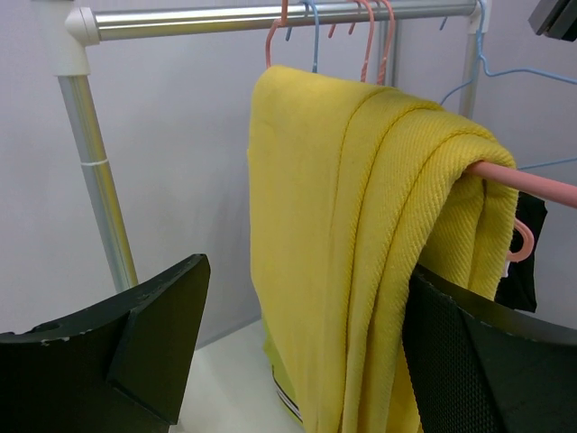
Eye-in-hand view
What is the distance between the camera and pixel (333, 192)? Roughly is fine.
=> 14 cm
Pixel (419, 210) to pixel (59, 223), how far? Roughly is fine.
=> 53 cm
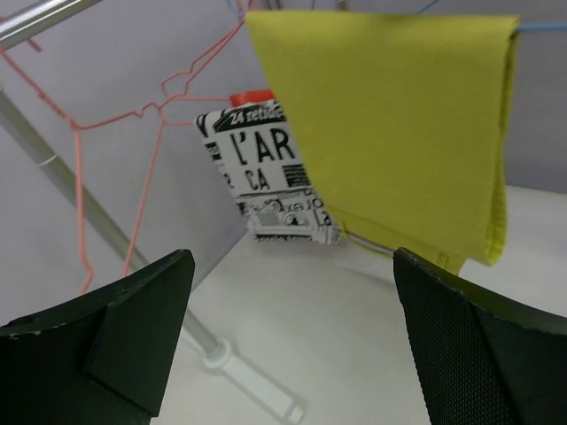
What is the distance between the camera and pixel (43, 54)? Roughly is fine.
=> 49 cm
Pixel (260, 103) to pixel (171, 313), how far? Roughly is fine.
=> 43 cm
